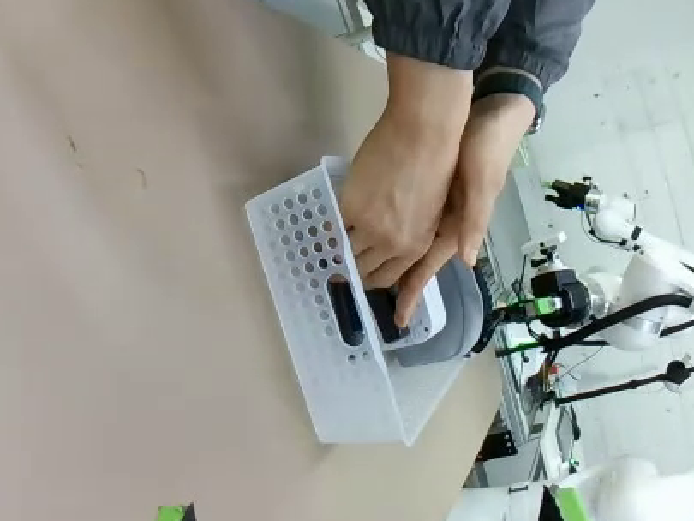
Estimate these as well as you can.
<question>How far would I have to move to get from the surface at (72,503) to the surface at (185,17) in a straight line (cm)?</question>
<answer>36.1</answer>
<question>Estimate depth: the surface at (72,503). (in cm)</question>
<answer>24.6</answer>
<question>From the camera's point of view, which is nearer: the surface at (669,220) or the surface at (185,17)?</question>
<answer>surface at (185,17)</answer>
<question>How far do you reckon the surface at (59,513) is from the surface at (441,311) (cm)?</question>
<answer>41.3</answer>
